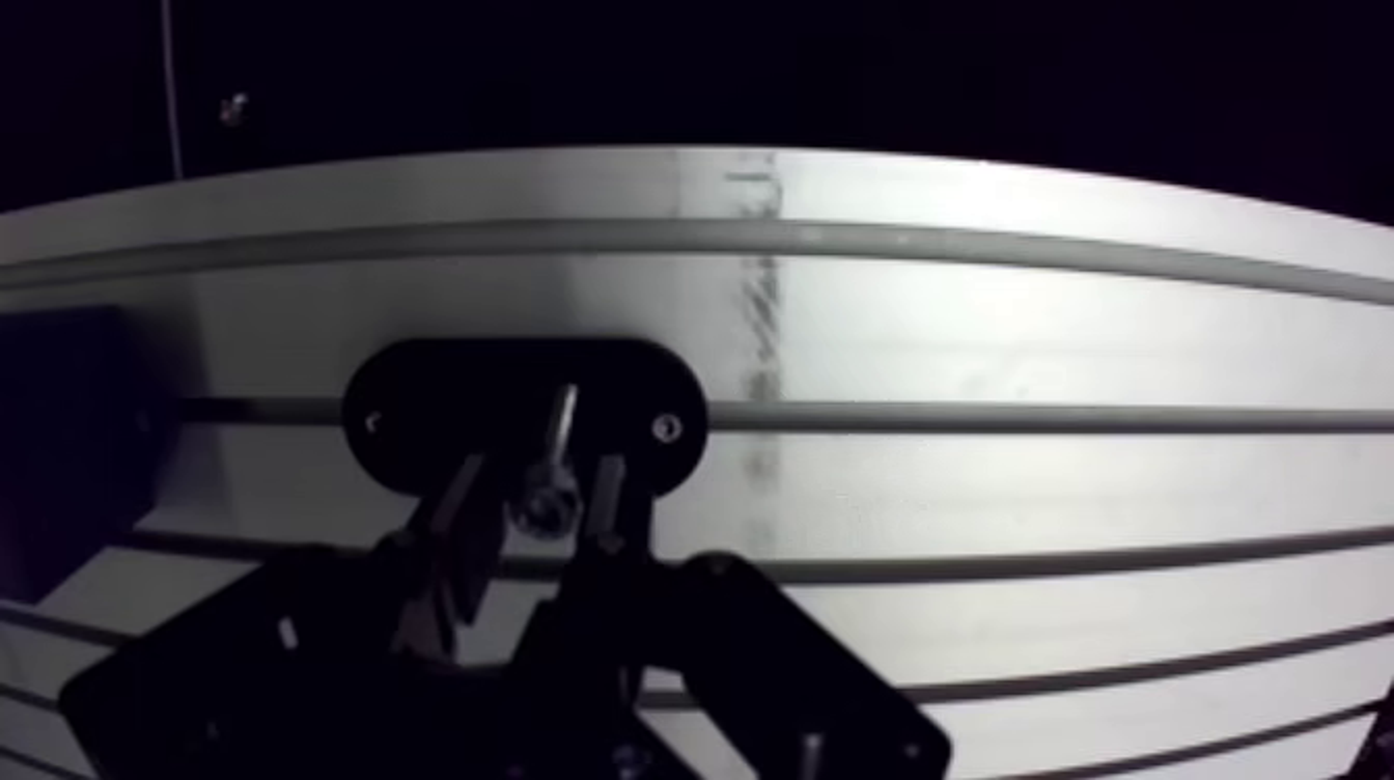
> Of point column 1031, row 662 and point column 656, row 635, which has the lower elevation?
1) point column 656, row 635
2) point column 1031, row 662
2
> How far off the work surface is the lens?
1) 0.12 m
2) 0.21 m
2
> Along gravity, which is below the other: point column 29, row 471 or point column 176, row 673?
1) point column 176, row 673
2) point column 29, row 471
2
